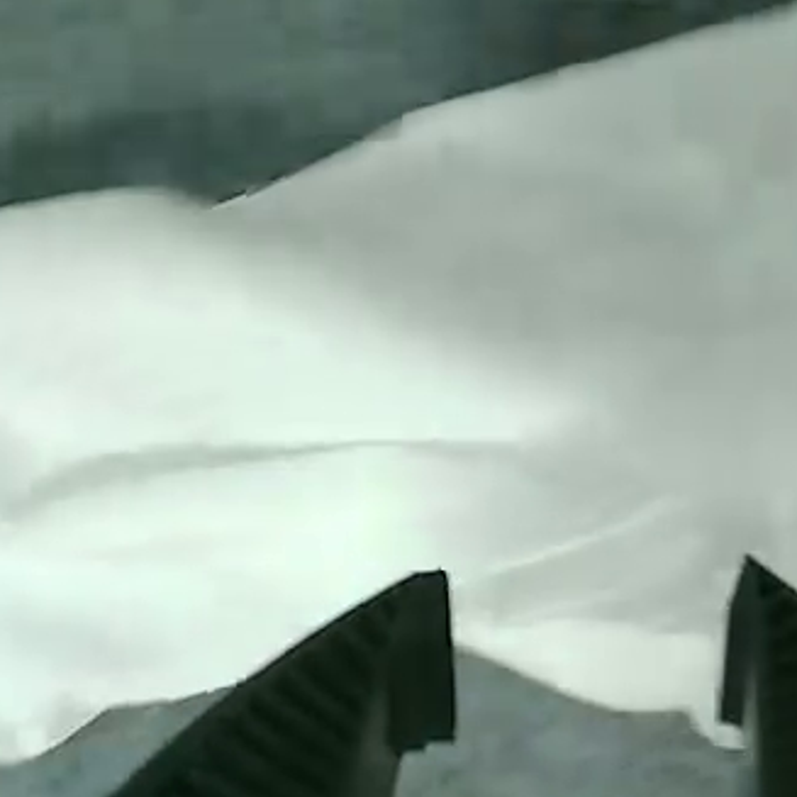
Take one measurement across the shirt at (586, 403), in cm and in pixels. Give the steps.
Real size ≈ 12.3 cm
Opposite edges: (499, 90), (671, 710)
Size in pixels = √((671 − 499)² + (710 − 90)²) = 643 px
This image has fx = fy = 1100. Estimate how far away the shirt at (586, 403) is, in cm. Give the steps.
Depth = focal length × real size / size in pixels = 1100 × 12.3 / 643 = 21.0 cm
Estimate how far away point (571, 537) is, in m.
0.209
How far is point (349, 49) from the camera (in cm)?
18.6
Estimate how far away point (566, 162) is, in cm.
19.0
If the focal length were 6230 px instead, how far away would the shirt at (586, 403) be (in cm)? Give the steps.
Depth = focal length × real size / size in pixels = 6230 × 12.3 / 643 = 119.2 cm
